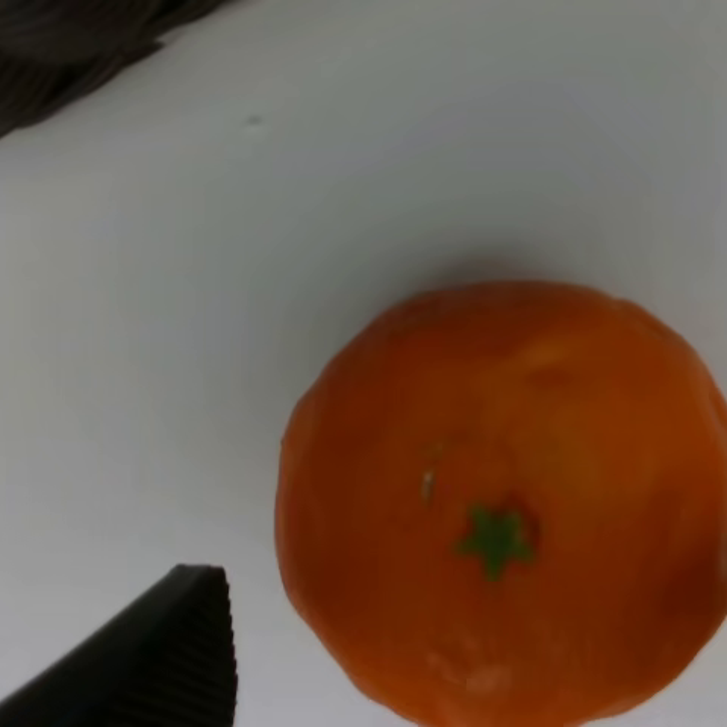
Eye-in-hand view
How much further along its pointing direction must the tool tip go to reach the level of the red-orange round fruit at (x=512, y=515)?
1.4 cm.

